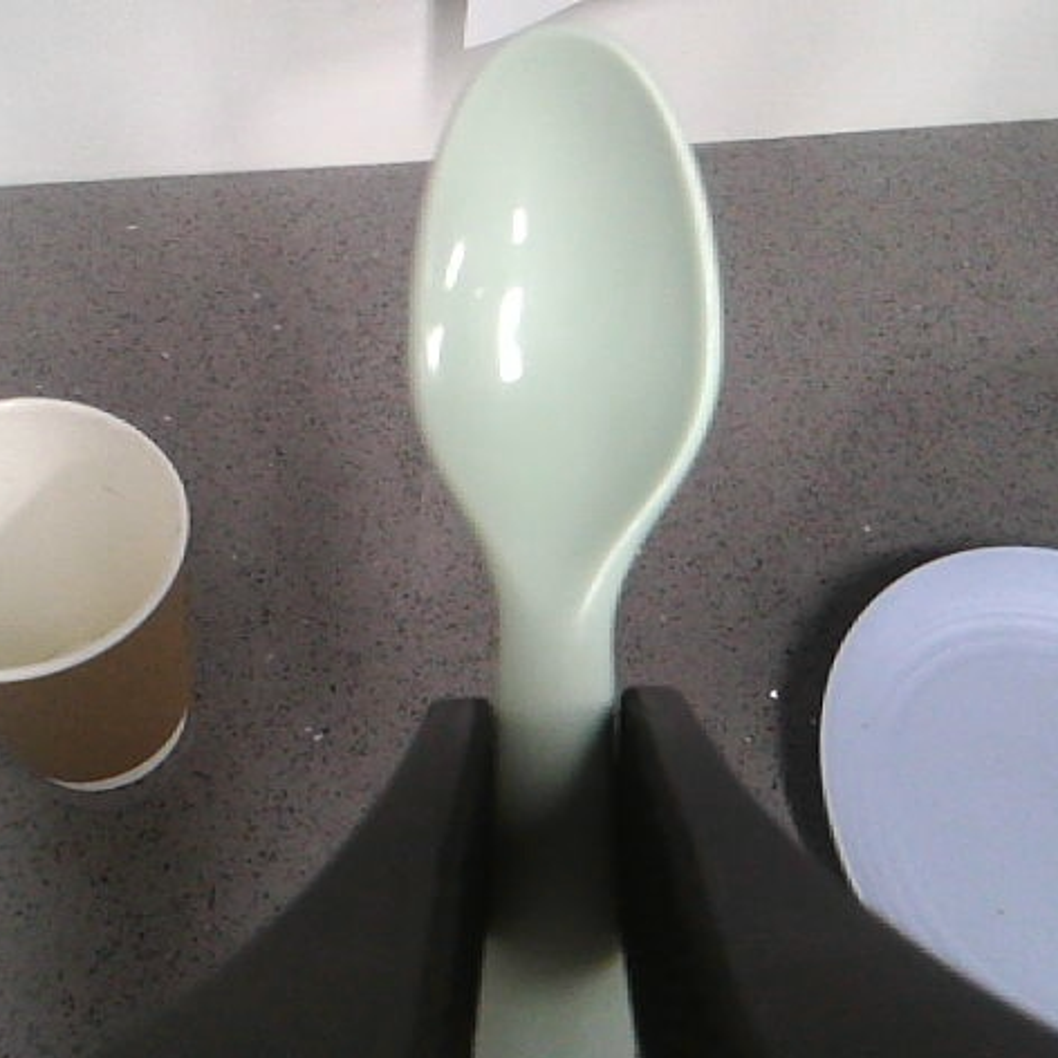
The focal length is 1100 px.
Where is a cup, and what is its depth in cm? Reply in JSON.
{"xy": [23, 532], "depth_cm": 35.8}
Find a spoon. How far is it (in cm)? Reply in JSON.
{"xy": [565, 330], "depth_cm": 12.9}
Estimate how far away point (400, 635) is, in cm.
44.1
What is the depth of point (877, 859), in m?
0.396
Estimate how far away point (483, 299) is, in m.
0.132
